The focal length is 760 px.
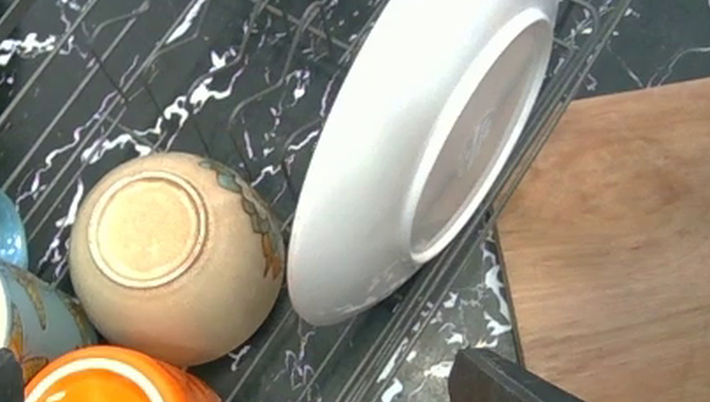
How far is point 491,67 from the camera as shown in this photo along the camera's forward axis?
0.285 m

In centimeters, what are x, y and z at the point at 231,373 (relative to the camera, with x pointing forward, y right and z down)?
(40.9, -6.9, 9.5)

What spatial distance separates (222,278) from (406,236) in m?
0.100

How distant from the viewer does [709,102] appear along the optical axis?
1.430ft

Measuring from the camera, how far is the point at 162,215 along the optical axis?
0.352 m

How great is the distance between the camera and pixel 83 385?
0.989 ft

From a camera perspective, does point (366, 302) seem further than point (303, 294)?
Yes

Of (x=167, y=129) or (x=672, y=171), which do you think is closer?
(x=672, y=171)

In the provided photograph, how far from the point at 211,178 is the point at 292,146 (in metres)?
0.096

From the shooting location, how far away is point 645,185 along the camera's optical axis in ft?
1.383

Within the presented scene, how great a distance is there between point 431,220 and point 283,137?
15.9 cm

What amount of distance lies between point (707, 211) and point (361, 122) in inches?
9.47

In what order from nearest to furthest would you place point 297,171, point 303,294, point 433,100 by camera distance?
point 433,100, point 303,294, point 297,171

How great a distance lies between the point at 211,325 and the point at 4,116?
22.4 centimetres

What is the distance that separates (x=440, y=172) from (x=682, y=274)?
175mm

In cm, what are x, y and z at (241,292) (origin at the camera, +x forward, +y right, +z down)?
(36.3, -5.5, 4.4)

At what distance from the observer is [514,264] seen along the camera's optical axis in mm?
410

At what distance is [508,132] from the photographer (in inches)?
14.35

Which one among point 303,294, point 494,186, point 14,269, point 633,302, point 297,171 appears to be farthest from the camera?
point 297,171

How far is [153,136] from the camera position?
0.464 metres

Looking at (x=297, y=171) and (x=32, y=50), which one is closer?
(x=297, y=171)

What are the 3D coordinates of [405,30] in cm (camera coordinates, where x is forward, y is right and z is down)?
(25.0, 1.5, -5.3)

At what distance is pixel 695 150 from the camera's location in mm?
427
